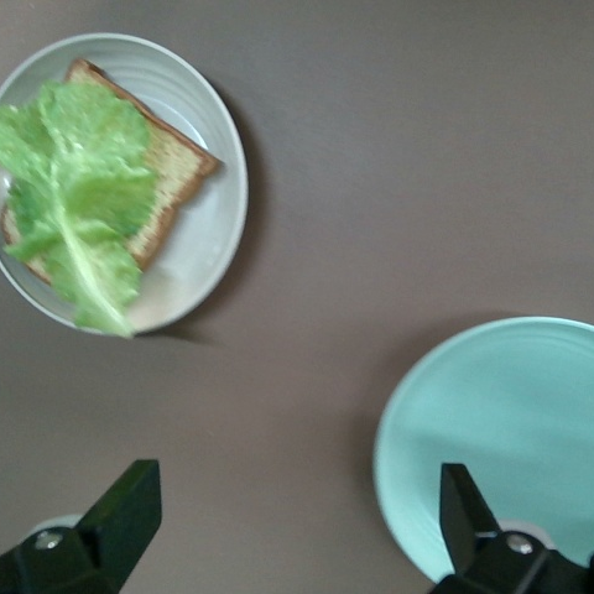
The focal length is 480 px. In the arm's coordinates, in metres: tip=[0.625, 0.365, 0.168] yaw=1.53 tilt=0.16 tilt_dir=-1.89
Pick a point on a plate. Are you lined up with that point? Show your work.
Plate: pixel (578, 438)
Spot straight below the gripper: (356, 366)
Gap right in the image: about 0.147 m
Gap up in the image: about -0.044 m
Image right, in the arm's axes = (cos(yaw), sin(yaw)) = (cos(1.53), sin(1.53)) = (0.041, 0.999)
Image up, in the arm's axes = (-sin(yaw), cos(yaw)) = (-0.999, 0.041)
Move = gap right * image right + gap up * image up = 0.147 * (0.041, 0.999) + (-0.044) * (-0.999, 0.041) = (0.050, 0.145) m
Goal = tip + move = (0.625, 0.365) + (0.050, 0.145) = (0.675, 0.510) m
Length of the move = sqrt(0.050^2 + 0.145^2) = 0.153 m
Lined up (within 0.02 m)? 0.153 >= 0.02, so no
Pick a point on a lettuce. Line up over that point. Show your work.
Lettuce: pixel (73, 147)
Spot straight below the gripper: (356, 366)
Gap right in the image: about -0.173 m
Gap up in the image: about 0.147 m
Image right, in the arm's axes = (cos(yaw), sin(yaw)) = (cos(1.53), sin(1.53)) = (0.041, 0.999)
Image up, in the arm's axes = (-sin(yaw), cos(yaw)) = (-0.999, 0.041)
Move = gap right * image right + gap up * image up = -0.173 * (0.041, 0.999) + 0.147 * (-0.999, 0.041) = (-0.154, -0.167) m
Goal = tip + move = (0.625, 0.365) + (-0.154, -0.167) = (0.471, 0.198) m
Length of the move = sqrt((-0.154)^2 + (-0.167)^2) = 0.227 m
Lined up to begin with (within 0.02 m)? 0.227 >= 0.02, so no
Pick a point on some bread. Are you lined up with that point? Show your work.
Bread: pixel (180, 161)
Spot straight below the gripper: (356, 366)
Gap right in the image: about -0.113 m
Gap up in the image: about 0.141 m
Image right, in the arm's axes = (cos(yaw), sin(yaw)) = (cos(1.53), sin(1.53)) = (0.041, 0.999)
Image up, in the arm's axes = (-sin(yaw), cos(yaw)) = (-0.999, 0.041)
Move = gap right * image right + gap up * image up = -0.113 * (0.041, 0.999) + 0.141 * (-0.999, 0.041) = (-0.145, -0.107) m
Goal = tip + move = (0.625, 0.365) + (-0.145, -0.107) = (0.480, 0.258) m
Length of the move = sqrt((-0.145)^2 + (-0.107)^2) = 0.180 m
Lined up (within 0.02 m)? 0.180 >= 0.02, so no
